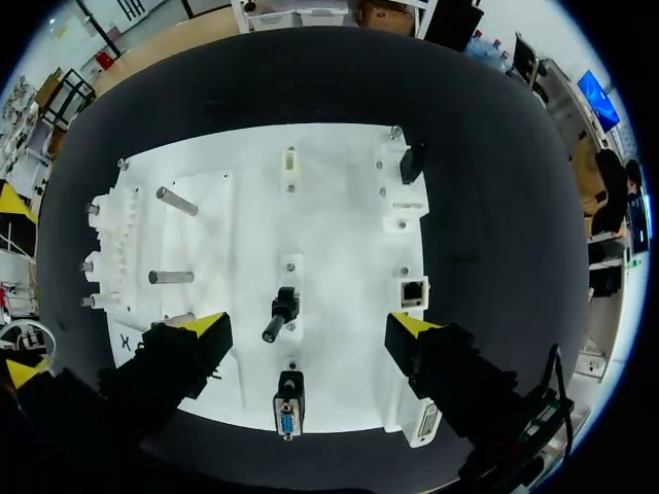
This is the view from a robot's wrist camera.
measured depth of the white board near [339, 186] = 0.154 m
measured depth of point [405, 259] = 0.144 m
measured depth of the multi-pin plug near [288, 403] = 0.092 m
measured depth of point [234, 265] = 0.146 m
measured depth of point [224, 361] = 0.135 m
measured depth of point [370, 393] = 0.131 m
